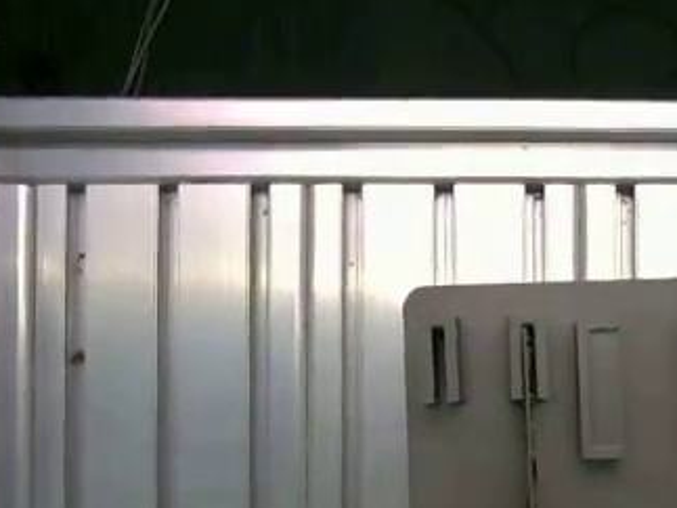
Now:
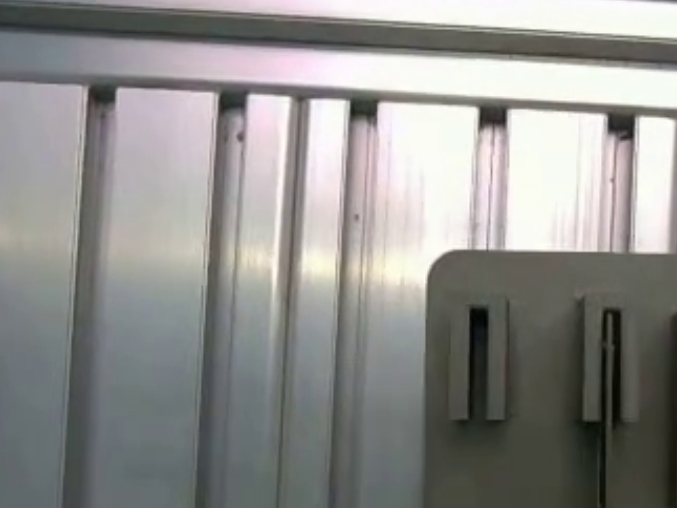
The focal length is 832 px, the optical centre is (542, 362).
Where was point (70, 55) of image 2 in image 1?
[144, 162]
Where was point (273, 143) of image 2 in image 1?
[290, 218]
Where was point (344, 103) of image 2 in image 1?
[338, 186]
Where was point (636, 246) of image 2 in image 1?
[548, 275]
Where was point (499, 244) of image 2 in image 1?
[452, 279]
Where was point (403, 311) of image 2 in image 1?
[388, 329]
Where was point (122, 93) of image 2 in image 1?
[182, 188]
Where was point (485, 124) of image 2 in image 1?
[439, 193]
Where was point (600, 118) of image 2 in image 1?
[519, 185]
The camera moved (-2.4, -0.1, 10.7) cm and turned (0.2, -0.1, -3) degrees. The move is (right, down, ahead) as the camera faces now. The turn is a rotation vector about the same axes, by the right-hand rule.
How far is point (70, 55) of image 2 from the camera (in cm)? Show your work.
Same point in image 1: (144, 162)
Lens distortion: too large to triangulate
Depth ~ 24.9 cm
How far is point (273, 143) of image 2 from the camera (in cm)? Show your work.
Same point in image 1: (290, 218)
Lens distortion: small
Without the rotation = (290, 218) rotated by (-0.2, 0.1, 3) degrees = (300, 208)
Parallax in y = 208 - 143 = 65 px
Pixels from centre = 208 - 362 = -154 px
Depth = (focal length * move down - pixels from centre * move ahead) / parallax = (832 * (-0.1) - (-154) * 10.7) / 65 = (-83.2 - (-1647.8)) / 65 = 1564.6 / 65 = 24.1 cm
